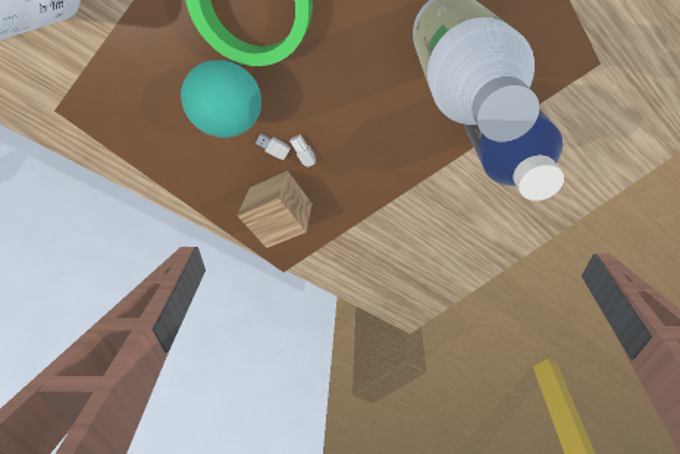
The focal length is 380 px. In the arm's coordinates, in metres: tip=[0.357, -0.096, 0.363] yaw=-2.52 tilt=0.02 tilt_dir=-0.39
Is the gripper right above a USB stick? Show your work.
USB stick: at (273, 146)
Spot straight below the gripper: (378, 32)
Offset right in the image ≈ -0.104 m
Offset up in the image ≈ -0.113 m
Image right, in the arm's axes = (cos(yaw), sin(yaw)) = (cos(-2.52), sin(-2.52)) = (-0.813, -0.582)
Image up, in the arm's axes = (-sin(yaw), cos(yaw)) = (0.582, -0.813)
Move = offset right × image right + offset up × image up = -0.104 × (-0.813, -0.582) + (-0.113) × (0.582, -0.813) = (0.019, 0.152) m
Target = tip + move = (0.357, -0.096) + (0.019, 0.152) = (0.376, 0.056) m
Length of the move = √(0.019² + 0.152²) = 0.153 m
Lined up (within 0.02 m)? 0.153 ≥ 0.02, so no
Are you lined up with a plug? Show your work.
Plug: at (303, 150)
Spot straight below the gripper: (378, 32)
Offset right in the image ≈ -0.074 m
Offset up in the image ≈ -0.115 m
Image right, in the arm's axes = (cos(yaw), sin(yaw)) = (cos(-2.52), sin(-2.52)) = (-0.813, -0.582)
Image up, in the arm's axes = (-sin(yaw), cos(yaw)) = (0.582, -0.813)
Move = offset right × image right + offset up × image up = -0.074 × (-0.813, -0.582) + (-0.115) × (0.582, -0.813) = (-0.007, 0.137) m
Target = tip + move = (0.357, -0.096) + (-0.007, 0.137) = (0.350, 0.041) m
Length of the move = √((-0.007)² + 0.137²) = 0.137 m
Lined up (within 0.02 m)? 0.137 ≥ 0.02, so no
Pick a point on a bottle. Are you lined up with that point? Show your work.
Bottle: at (476, 66)
Spot straight below the gripper: (378, 32)
Offset right in the image ≈ 0.050 m
Offset up in the image ≈ 0.016 m (measured in the arm's xy plane; from this camera angle, the point appears below the landing spot)
Image right, in the arm's axes = (cos(yaw), sin(yaw)) = (cos(-2.52), sin(-2.52)) = (-0.813, -0.582)
Image up, in the arm's axes = (-sin(yaw), cos(yaw)) = (0.582, -0.813)
Move = offset right × image right + offset up × image up = 0.050 × (-0.813, -0.582) + 0.016 × (0.582, -0.813) = (-0.031, -0.042) m
Target = tip + move = (0.357, -0.096) + (-0.031, -0.042) = (0.326, -0.138) m
Length of the move = √((-0.031)² + (-0.042)²) = 0.052 m
Lined up (within 0.02 m)? 0.052 ≥ 0.02, so no
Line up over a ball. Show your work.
Ball: at (221, 99)
Spot straight below the gripper: (378, 32)
Offset right in the image ≈ -0.127 m
Offset up in the image ≈ -0.041 m
Image right, in the arm's axes = (cos(yaw), sin(yaw)) = (cos(-2.52), sin(-2.52)) = (-0.813, -0.582)
Image up, in the arm's axes = (-sin(yaw), cos(yaw)) = (0.582, -0.813)
Move = offset right × image right + offset up × image up = -0.127 × (-0.813, -0.582) + (-0.041) × (0.582, -0.813) = (0.079, 0.107) m
Target = tip + move = (0.357, -0.096) + (0.079, 0.107) = (0.436, 0.011) m
Length of the move = √(0.079² + 0.107²) = 0.133 m
Lined up to begin with (within 0.02 m)? 0.133 ≥ 0.02, so no
